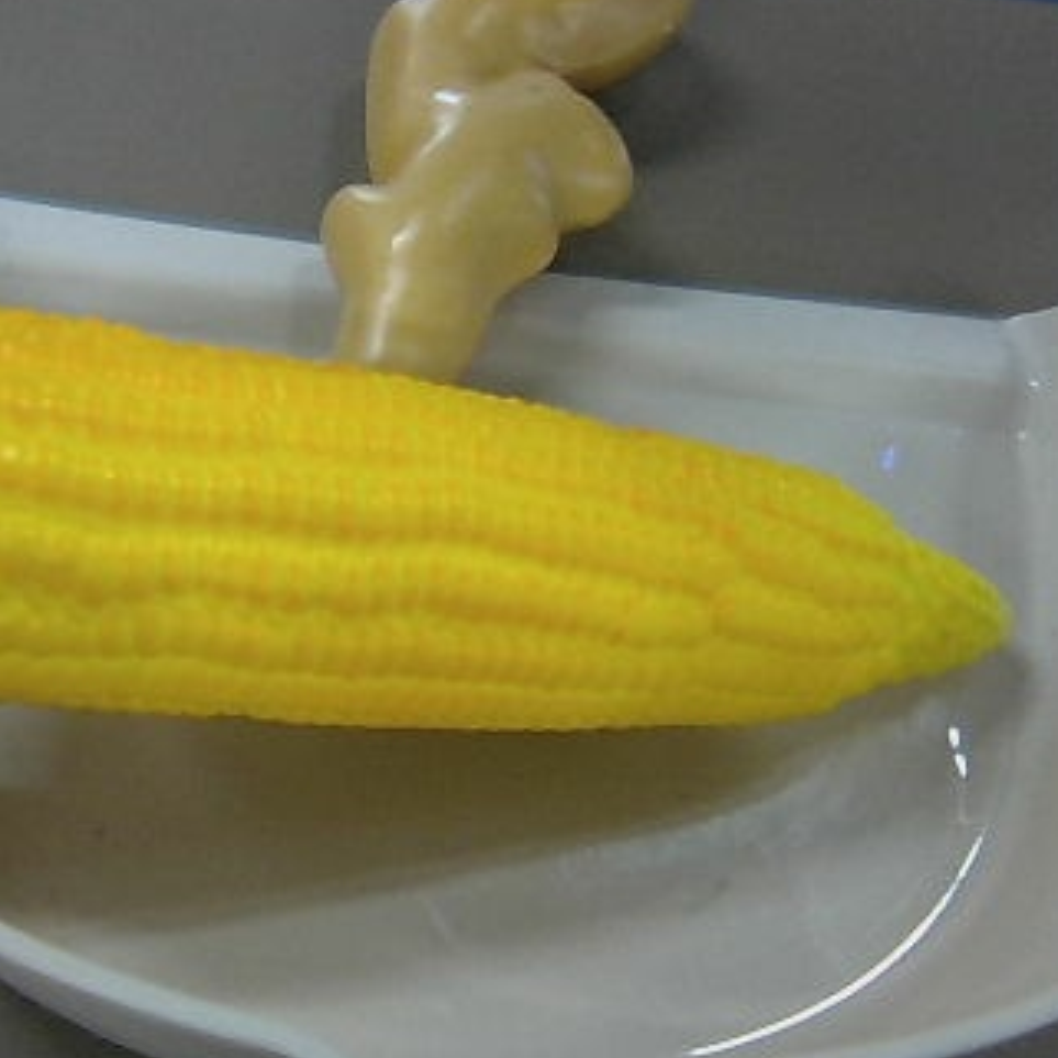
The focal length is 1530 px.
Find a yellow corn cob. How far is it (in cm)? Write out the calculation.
Position in the image: (84, 515)
Edges: (257, 717), (300, 361)
Size in the image = √((300 - 257)² + (717 - 361)²) = 359 px
Actual size ≈ 4.6 cm
Distance from the camera = focal length · actual size / size in the image = 1530 · 4.6 / 359 = 19.6 cm
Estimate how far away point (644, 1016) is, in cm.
22.7
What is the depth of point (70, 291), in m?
0.267
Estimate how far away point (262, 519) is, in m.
0.187
